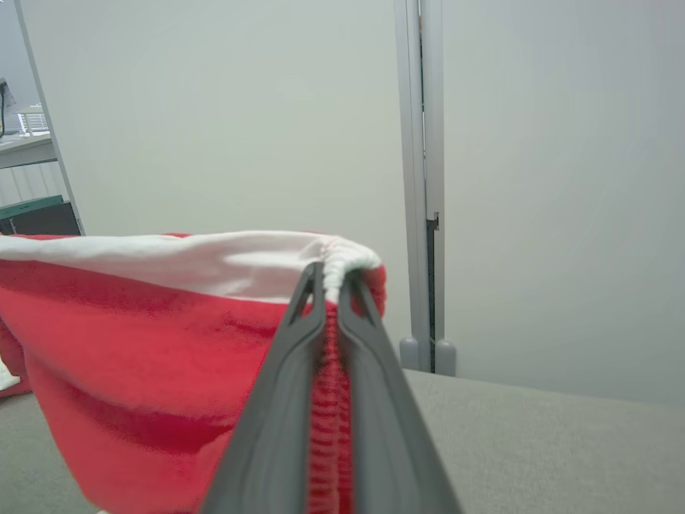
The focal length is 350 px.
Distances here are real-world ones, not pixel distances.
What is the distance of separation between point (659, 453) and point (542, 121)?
43.8 cm

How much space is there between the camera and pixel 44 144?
3.557 feet

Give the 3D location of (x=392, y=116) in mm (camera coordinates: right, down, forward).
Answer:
(86, -241, 598)

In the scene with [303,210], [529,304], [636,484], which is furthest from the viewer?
[303,210]

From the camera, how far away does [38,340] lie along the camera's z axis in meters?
0.156

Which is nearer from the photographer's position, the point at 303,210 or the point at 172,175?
the point at 303,210

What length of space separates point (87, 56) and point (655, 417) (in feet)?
3.976

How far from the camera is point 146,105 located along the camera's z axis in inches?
30.68

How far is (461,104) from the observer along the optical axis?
1.826 feet

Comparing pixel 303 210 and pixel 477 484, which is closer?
pixel 477 484

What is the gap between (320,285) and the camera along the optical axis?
0.088 meters

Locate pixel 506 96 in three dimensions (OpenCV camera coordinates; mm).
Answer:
(250, -245, 530)

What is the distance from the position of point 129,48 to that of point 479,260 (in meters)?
0.864

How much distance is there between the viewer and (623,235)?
1.724 ft

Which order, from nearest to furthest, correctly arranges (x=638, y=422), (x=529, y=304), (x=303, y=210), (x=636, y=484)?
(x=636, y=484), (x=638, y=422), (x=529, y=304), (x=303, y=210)

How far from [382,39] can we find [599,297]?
0.547 m

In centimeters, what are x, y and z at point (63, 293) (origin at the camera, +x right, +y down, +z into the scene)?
(-13.0, 1.7, 15.8)

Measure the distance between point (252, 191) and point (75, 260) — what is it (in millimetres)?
623

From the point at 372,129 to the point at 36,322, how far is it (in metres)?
0.561

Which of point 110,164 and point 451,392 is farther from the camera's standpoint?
point 110,164

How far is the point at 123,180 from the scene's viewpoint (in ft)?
2.899

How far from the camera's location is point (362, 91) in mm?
602

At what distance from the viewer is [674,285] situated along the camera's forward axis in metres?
0.517
